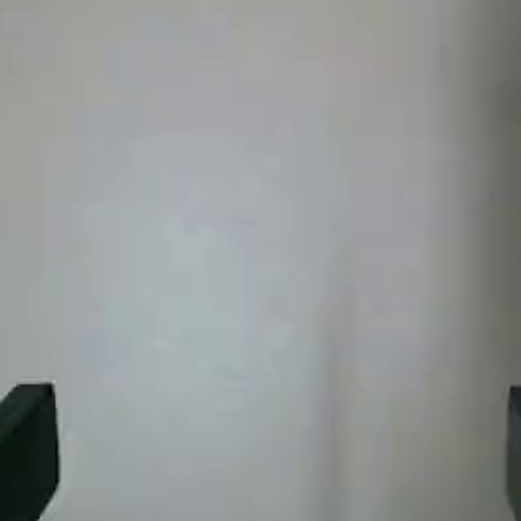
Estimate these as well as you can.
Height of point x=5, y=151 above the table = 0 mm.
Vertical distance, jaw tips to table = 467 mm.
